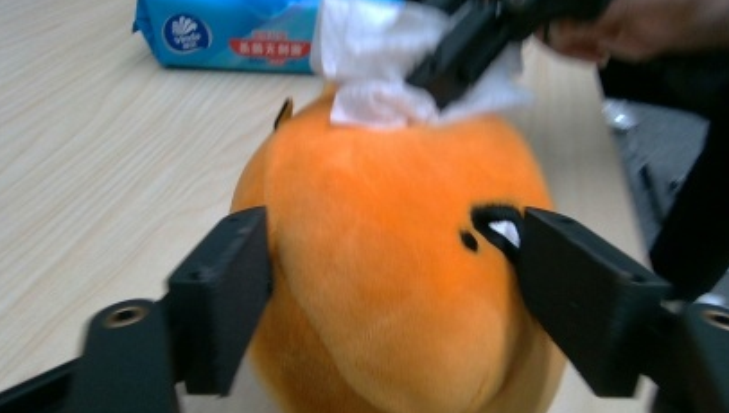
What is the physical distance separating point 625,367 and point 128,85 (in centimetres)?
33.9

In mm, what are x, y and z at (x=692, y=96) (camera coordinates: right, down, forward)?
(243, -82, 291)

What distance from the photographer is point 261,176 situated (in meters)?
0.101

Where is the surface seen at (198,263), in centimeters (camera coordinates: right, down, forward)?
(-2.9, 1.0, 6.8)

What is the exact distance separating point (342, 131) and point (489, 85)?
63mm

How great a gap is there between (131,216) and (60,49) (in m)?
0.219

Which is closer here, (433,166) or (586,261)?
(586,261)

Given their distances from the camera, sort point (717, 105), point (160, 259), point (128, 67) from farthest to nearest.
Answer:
point (128, 67)
point (717, 105)
point (160, 259)

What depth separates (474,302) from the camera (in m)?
0.082

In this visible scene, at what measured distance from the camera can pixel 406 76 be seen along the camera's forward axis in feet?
0.410

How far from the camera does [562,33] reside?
0.181 meters

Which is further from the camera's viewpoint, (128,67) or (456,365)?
(128,67)

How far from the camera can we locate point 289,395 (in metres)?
0.084

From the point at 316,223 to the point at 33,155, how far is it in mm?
244

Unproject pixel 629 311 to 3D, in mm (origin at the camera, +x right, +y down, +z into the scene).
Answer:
(44, 18, 65)

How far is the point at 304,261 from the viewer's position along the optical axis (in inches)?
3.32

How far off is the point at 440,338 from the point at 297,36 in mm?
272

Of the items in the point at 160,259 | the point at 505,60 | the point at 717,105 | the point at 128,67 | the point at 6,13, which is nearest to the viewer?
the point at 505,60

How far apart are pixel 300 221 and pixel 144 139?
0.696 ft

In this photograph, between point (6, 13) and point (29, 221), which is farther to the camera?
point (6, 13)

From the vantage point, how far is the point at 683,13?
182 mm

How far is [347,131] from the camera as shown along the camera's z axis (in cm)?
11.9

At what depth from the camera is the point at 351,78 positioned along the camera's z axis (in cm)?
12.1
